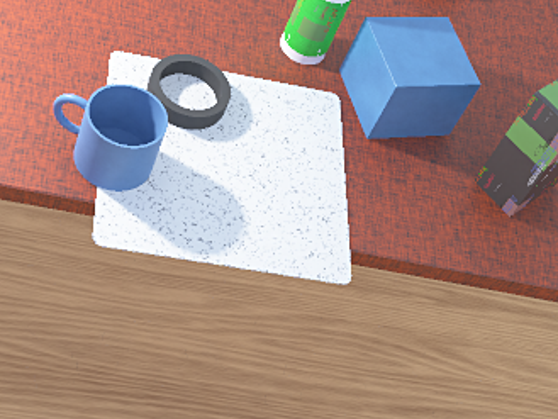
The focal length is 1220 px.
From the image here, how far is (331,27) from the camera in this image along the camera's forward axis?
1504mm

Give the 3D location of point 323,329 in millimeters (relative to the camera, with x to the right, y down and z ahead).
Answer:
(77, 210, 2145)

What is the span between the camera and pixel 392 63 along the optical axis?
1.452 m

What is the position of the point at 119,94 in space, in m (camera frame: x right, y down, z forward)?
(-0.176, -0.127, 1.341)

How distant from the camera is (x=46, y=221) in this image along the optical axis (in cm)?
210.3

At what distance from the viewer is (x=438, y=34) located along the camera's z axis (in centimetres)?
150.8

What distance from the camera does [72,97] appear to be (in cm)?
131.2

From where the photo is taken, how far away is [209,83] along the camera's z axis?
58.02 inches

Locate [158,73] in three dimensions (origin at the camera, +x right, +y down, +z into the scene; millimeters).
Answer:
(-142, -160, 1431)

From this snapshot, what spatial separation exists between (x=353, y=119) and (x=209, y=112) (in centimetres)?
20.1

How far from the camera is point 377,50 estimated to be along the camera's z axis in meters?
1.466

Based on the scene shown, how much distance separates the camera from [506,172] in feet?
4.833

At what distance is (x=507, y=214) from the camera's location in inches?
59.10
